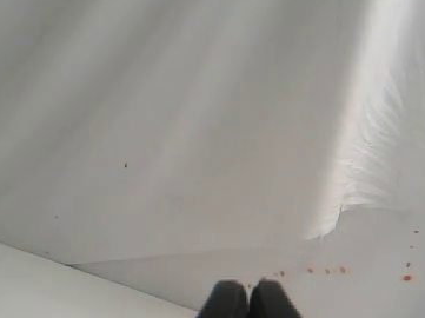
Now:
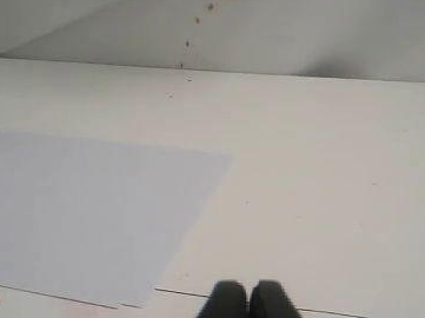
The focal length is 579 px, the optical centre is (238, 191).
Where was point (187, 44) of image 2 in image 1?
hidden
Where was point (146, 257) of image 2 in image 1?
out of view
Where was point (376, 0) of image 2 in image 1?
[407, 314]
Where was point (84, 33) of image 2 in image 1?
[149, 268]
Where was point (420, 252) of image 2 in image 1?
out of view
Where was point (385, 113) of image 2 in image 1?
out of view
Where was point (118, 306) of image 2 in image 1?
out of view
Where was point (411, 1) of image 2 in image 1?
out of view
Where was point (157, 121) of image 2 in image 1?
out of view
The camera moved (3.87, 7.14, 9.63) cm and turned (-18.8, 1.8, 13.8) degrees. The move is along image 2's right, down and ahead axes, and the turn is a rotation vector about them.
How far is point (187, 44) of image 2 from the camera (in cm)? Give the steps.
In image 1: hidden, so can't triangulate
Depth by eye ≈ 73.1 cm
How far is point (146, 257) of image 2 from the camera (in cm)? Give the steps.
In image 1: out of view, so can't triangulate
Depth by eye ≈ 42.7 cm
